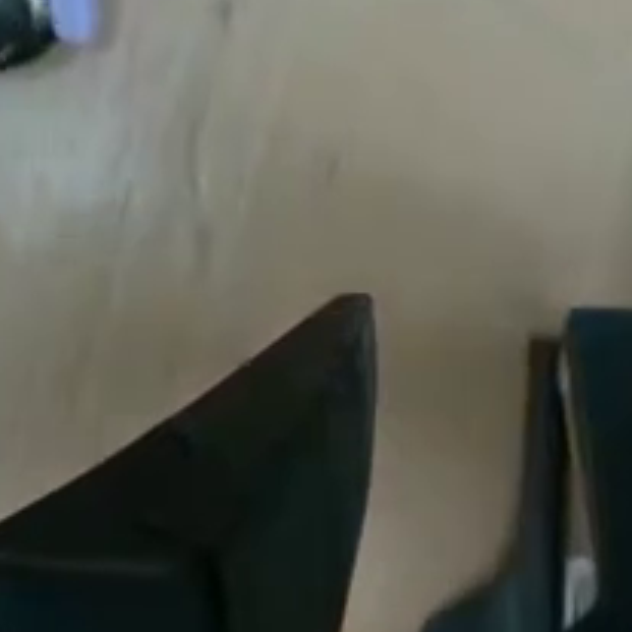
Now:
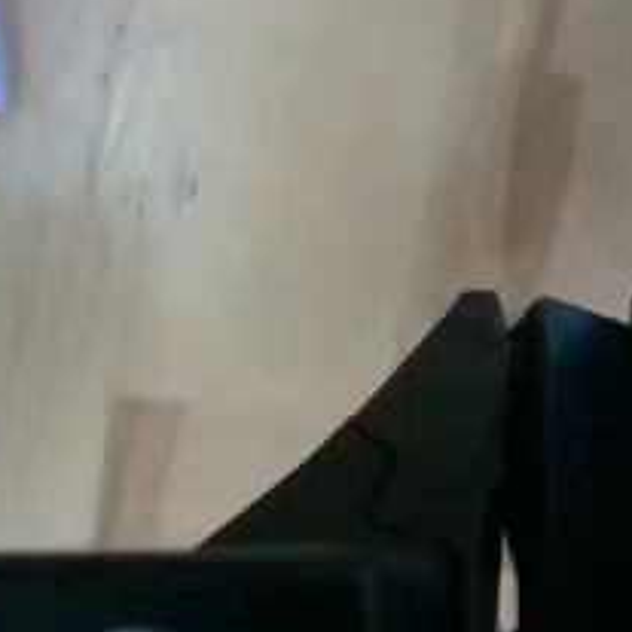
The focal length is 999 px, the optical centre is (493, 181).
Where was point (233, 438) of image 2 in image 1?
hidden
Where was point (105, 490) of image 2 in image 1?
hidden
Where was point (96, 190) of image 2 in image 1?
[199, 163]
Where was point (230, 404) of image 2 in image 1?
hidden
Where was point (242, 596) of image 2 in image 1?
on the gripper
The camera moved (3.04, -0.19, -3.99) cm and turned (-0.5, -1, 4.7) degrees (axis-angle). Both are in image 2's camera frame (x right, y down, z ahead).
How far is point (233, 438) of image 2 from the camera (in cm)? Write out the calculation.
In image 1: hidden, so can't triangulate
Estimated depth ≈ 16.4 cm
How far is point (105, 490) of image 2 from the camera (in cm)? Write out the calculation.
In image 1: hidden, so can't triangulate
Estimated depth ≈ 16.0 cm
